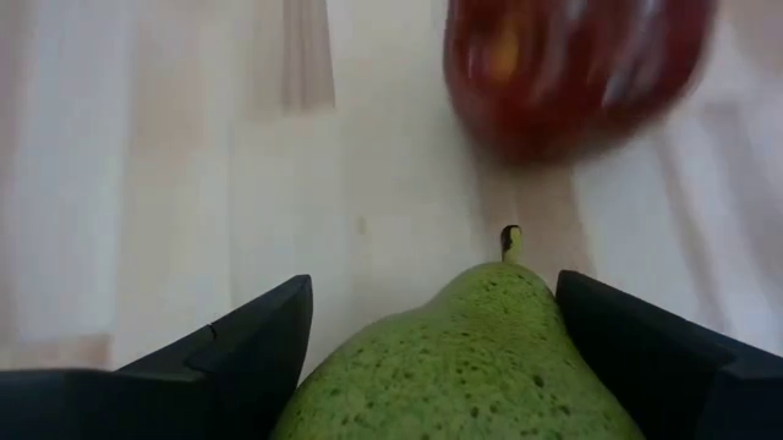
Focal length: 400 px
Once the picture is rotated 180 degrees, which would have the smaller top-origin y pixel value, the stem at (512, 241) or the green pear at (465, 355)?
the green pear
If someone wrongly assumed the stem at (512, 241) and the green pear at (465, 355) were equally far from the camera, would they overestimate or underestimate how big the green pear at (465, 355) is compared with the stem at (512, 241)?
overestimate
